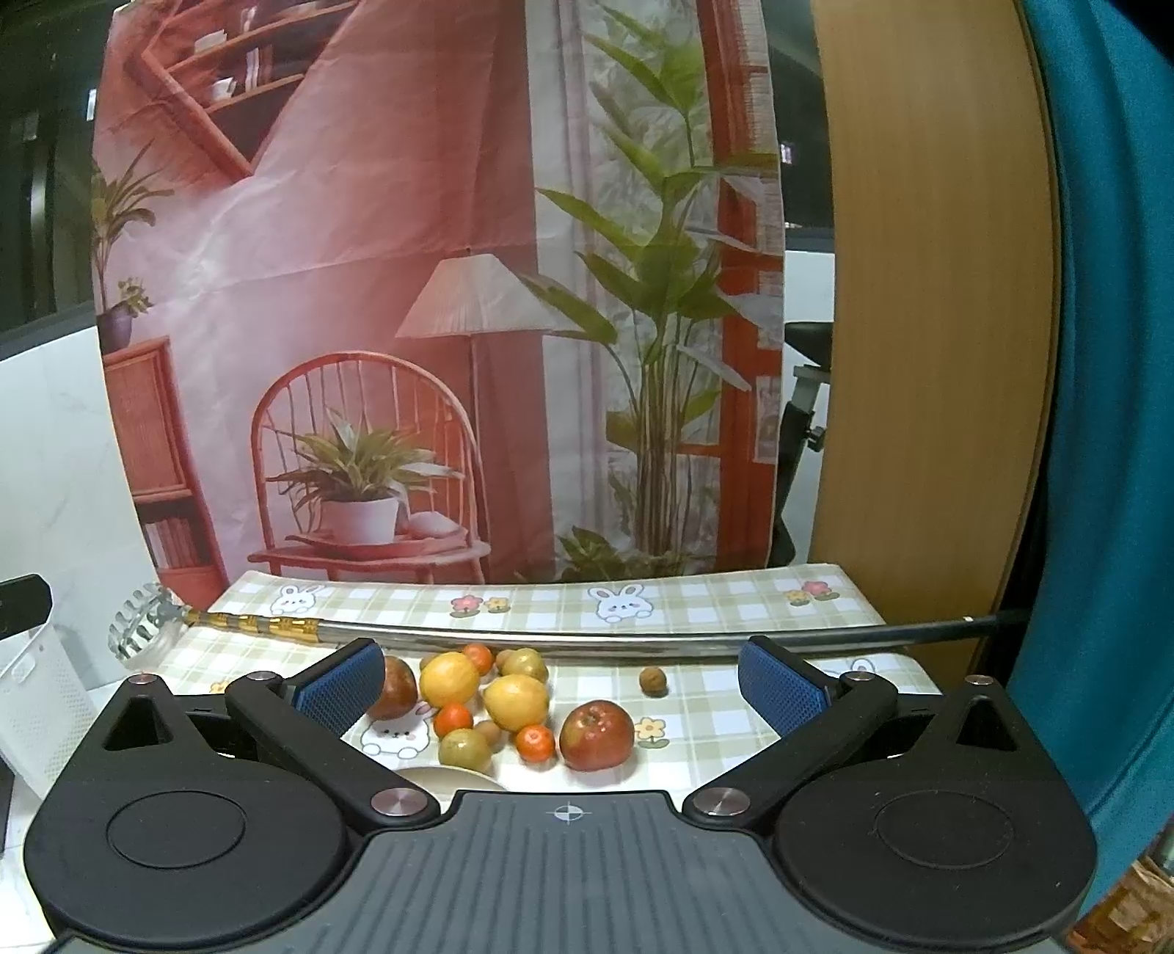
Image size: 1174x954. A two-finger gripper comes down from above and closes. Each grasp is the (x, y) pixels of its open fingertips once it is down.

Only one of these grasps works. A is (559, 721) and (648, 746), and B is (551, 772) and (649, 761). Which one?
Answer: A

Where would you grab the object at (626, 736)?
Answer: [[549, 746], [644, 736]]

